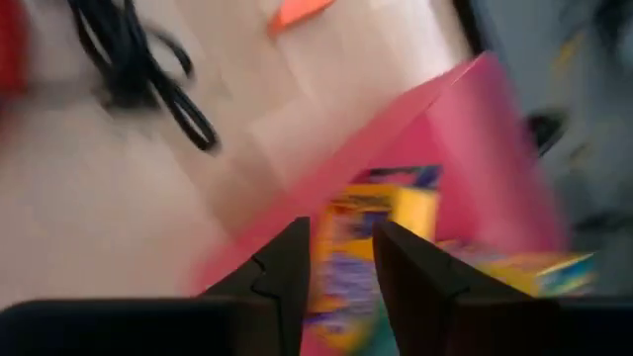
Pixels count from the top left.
The direct distance between the point at <306, 36> and the crayon box seen at <348, 245> works out to 14 cm.
The crayon box seen at <348, 245> appears at a camera distance of 16 cm.
For the point at <529, 156> versus the point at <466, 75>, closer to the camera is the point at <466, 75>.
